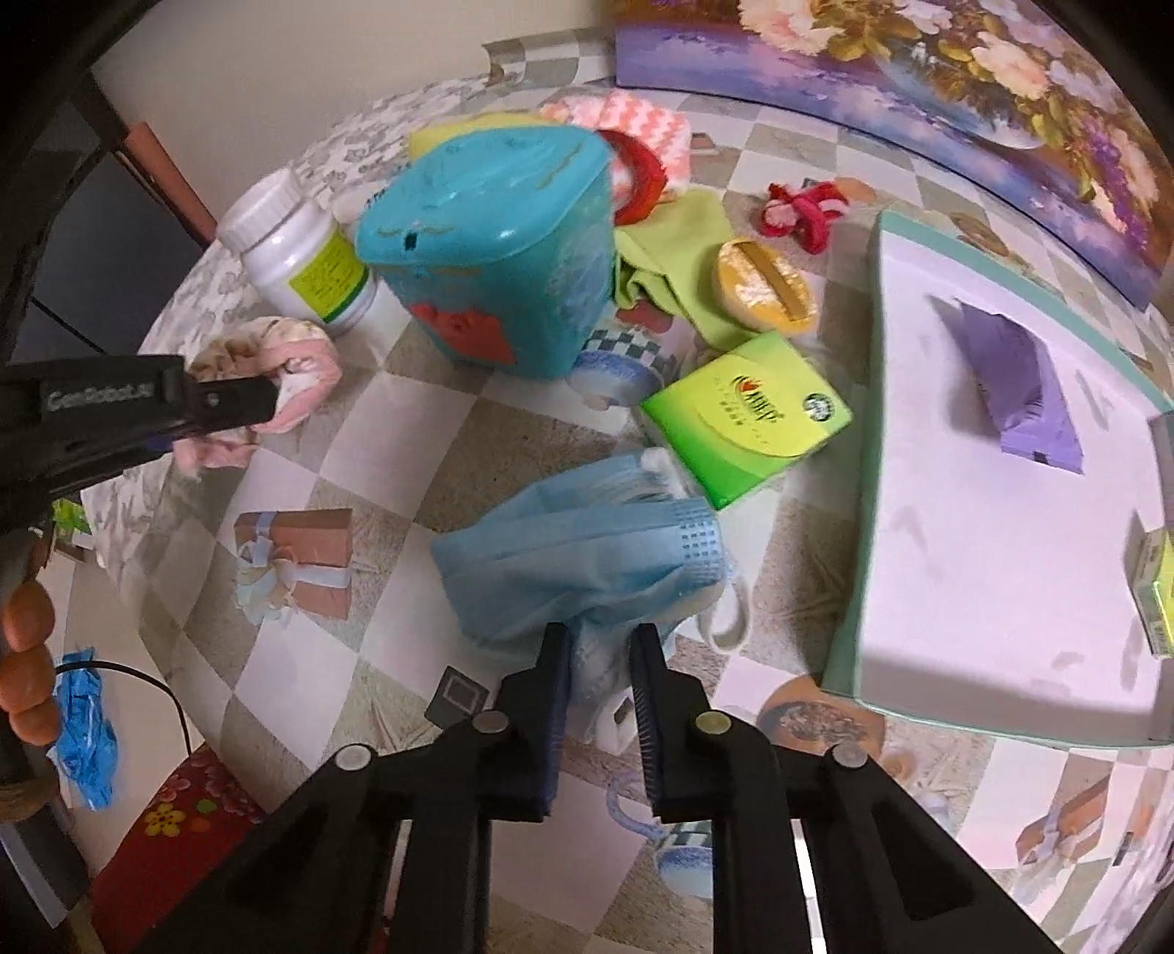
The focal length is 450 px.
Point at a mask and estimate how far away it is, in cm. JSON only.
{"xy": [579, 565], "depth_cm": 12.3}
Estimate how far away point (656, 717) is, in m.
0.082
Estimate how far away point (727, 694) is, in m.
0.141
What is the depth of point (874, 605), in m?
0.138
